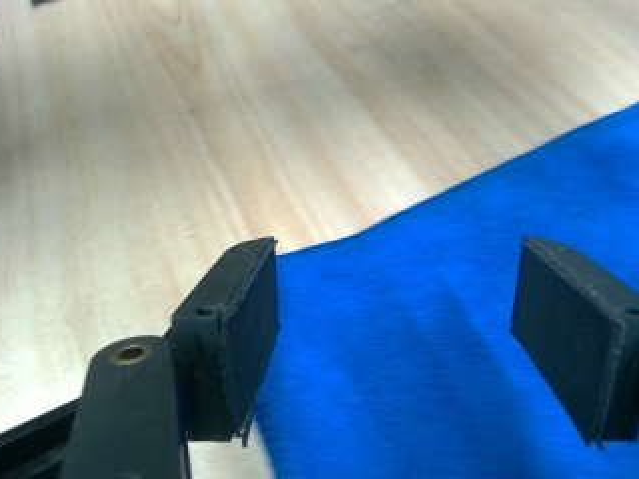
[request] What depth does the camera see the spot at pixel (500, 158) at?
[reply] Approx. 163 mm
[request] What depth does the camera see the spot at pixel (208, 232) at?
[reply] Approx. 165 mm
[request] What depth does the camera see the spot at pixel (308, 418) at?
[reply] Approx. 126 mm
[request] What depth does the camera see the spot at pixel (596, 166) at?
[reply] Approx. 153 mm
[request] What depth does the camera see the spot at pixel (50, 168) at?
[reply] Approx. 192 mm
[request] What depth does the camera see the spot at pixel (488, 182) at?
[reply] Approx. 157 mm
